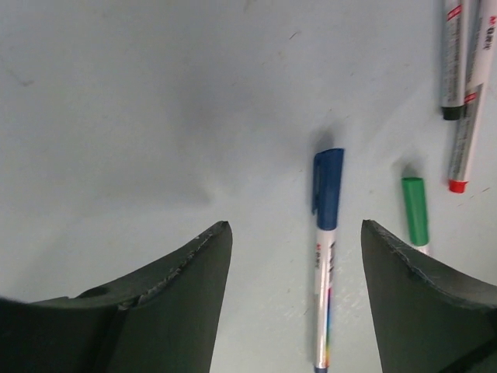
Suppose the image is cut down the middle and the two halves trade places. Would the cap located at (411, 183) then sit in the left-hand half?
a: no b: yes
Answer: b
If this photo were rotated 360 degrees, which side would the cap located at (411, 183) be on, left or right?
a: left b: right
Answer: b
